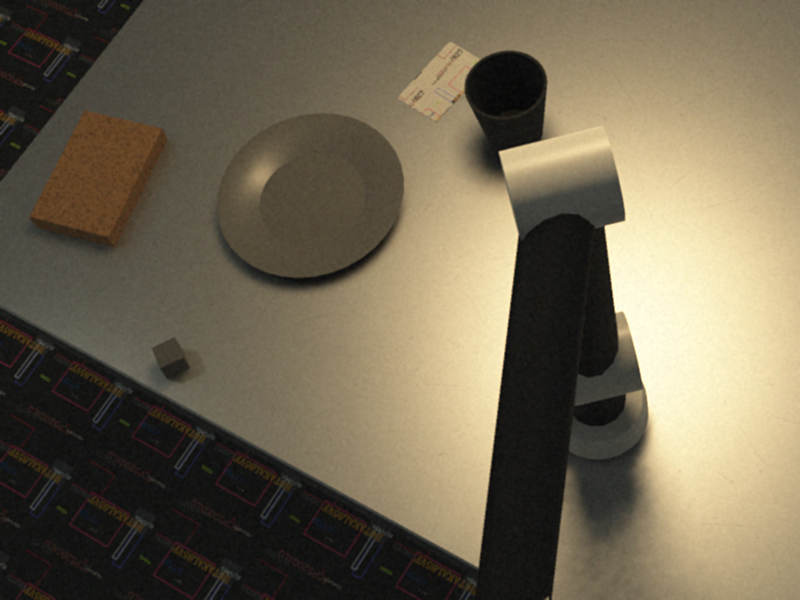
**Question:** If you measured straight from the cup near x=507, y=96 to the box near x=99, y=178 with a ruler, what would you get?
1. 0.43 m
2. 0.70 m
**Answer:** 1

**Question:** How far does the camera sit from the card near x=440, y=82?
1. 1.71 m
2. 0.57 m
3. 0.99 m
4. 2.96 m
**Answer:** 1

**Question:** What's the distance from my viewpoint to the block near x=170, y=358?
1. 1.59 m
2. 4.57 m
3. 2.70 m
**Answer:** 1

